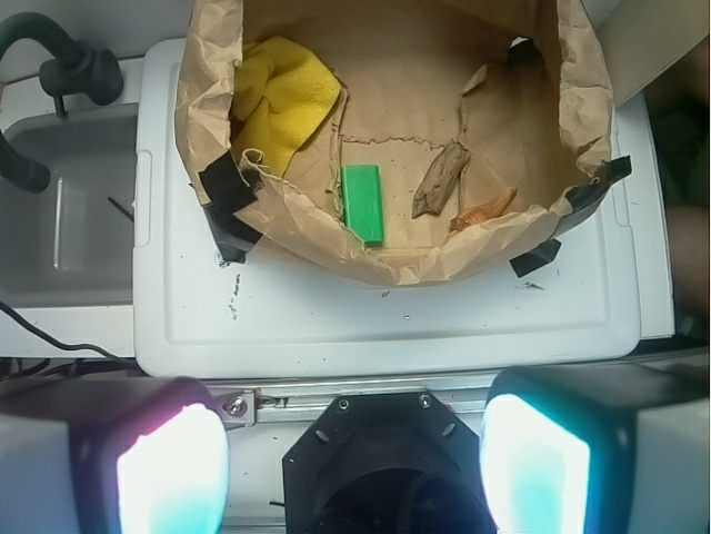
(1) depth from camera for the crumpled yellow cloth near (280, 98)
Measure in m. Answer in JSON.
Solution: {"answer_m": 0.279}
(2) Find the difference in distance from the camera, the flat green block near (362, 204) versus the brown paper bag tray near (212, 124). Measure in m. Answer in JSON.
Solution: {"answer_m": 0.095}
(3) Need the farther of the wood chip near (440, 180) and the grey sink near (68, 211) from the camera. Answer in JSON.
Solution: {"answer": "grey sink"}
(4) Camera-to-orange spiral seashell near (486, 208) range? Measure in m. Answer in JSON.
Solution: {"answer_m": 0.284}
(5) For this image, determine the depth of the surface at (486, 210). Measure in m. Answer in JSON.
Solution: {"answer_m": 0.283}
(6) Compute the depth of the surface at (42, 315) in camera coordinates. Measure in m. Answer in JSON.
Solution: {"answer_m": 0.305}
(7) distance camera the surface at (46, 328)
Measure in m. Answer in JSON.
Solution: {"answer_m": 0.304}
